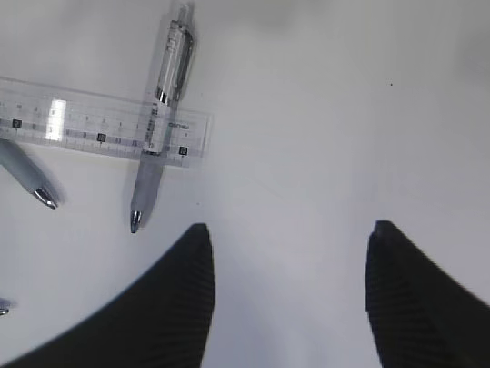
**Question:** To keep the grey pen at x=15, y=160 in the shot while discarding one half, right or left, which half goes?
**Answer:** right

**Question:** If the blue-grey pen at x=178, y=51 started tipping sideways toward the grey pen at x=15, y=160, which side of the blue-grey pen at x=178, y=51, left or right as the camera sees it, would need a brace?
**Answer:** left

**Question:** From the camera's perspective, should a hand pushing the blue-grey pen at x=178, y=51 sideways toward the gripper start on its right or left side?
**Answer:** left

